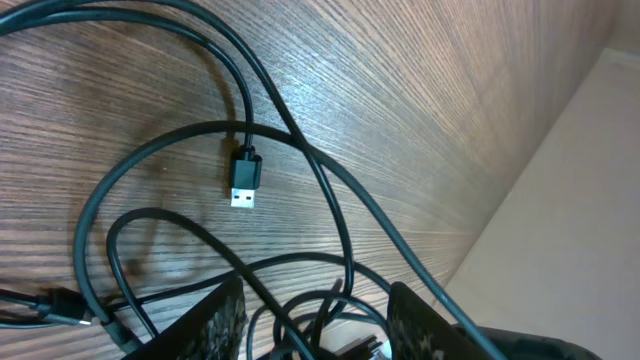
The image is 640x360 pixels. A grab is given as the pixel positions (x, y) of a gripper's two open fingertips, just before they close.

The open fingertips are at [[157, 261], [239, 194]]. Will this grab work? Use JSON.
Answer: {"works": true}

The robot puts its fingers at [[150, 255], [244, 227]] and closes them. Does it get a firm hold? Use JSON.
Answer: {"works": true}

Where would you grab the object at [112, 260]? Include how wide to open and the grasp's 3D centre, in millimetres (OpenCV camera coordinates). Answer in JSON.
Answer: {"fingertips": [[104, 324], [213, 201]], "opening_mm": 73, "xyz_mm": [-74, 37, 149]}

